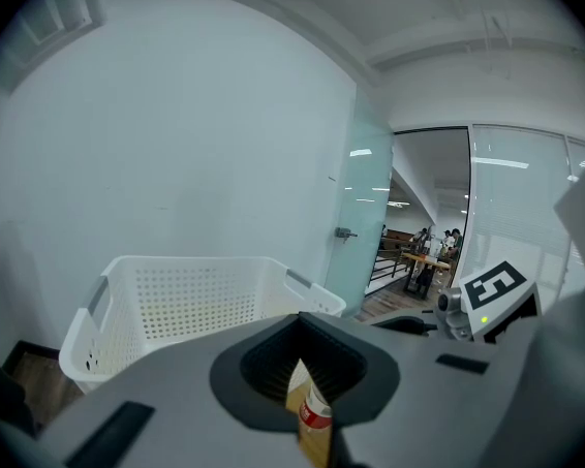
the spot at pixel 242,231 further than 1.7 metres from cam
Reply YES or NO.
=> NO
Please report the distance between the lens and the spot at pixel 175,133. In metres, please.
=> Approximately 0.562 metres.
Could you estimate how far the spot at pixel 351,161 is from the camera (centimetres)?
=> I'd say 125.5 centimetres.
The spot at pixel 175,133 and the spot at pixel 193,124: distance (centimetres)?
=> approx 10.0 centimetres
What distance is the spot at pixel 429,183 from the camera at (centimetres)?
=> Approximately 328.6 centimetres.
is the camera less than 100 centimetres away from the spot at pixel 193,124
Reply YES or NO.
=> YES
